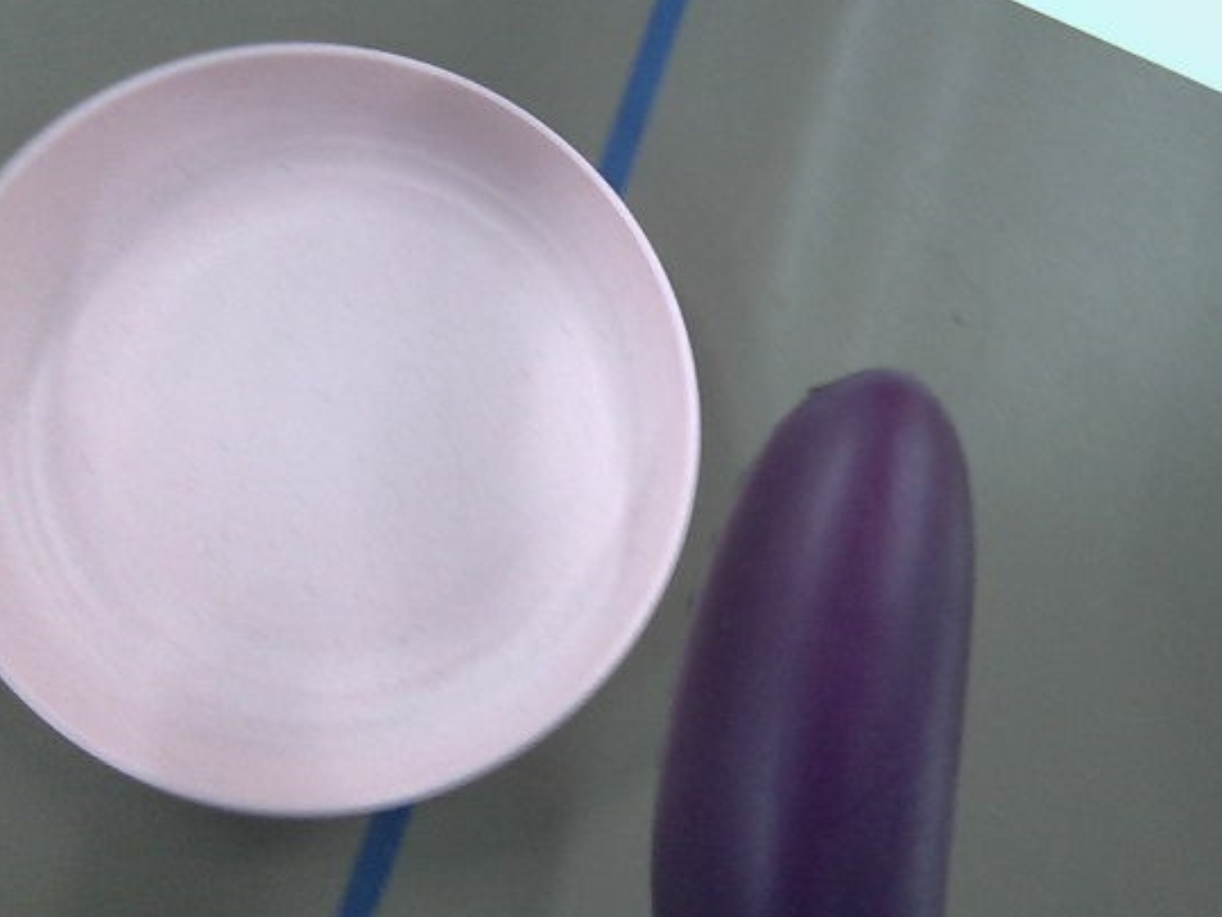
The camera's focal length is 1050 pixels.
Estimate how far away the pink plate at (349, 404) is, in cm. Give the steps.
Actual span ~ 20.9 cm
Edge pixels: (347, 48), (347, 811)
Apparent span = 811 - 48 = 763 px
Distance = focal length * actual span / apparent span = 1050 * 20.9 / 763 = 28.8 cm
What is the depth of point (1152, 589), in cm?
32.7
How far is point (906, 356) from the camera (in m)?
0.329
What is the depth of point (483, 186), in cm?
31.3
